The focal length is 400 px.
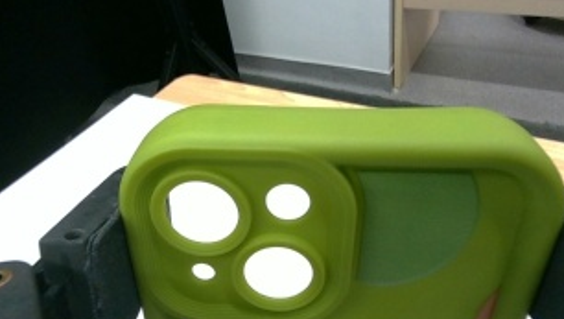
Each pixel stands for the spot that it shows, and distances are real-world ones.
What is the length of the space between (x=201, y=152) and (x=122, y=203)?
19 millimetres

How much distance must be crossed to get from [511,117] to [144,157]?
4.969ft

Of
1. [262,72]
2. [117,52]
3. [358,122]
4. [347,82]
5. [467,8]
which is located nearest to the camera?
[358,122]

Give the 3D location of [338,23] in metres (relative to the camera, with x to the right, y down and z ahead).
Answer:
(0.212, -0.513, 1.491)

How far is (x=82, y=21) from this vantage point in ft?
4.35

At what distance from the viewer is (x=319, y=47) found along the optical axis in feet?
5.27

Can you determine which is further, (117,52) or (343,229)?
(117,52)

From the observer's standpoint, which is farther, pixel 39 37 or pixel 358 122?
pixel 39 37

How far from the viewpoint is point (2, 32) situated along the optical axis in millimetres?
1141

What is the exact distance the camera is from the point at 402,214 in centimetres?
7.5

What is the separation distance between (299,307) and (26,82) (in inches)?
56.42

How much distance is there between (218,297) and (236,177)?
28 mm

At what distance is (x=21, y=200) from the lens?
0.44m

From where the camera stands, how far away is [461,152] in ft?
0.22

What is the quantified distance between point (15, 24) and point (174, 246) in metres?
1.39

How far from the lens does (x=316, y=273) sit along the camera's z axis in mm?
79

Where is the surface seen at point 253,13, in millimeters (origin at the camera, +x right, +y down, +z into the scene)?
(-118, -608, 1661)

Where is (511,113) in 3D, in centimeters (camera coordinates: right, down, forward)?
(78.8, -15.8, 135.5)

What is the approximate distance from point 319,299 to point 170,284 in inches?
1.21

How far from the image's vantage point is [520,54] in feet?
5.29

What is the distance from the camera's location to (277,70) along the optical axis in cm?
177.6

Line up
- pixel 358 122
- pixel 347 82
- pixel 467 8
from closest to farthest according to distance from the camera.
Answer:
pixel 358 122 < pixel 467 8 < pixel 347 82

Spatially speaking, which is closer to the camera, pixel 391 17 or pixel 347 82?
pixel 391 17
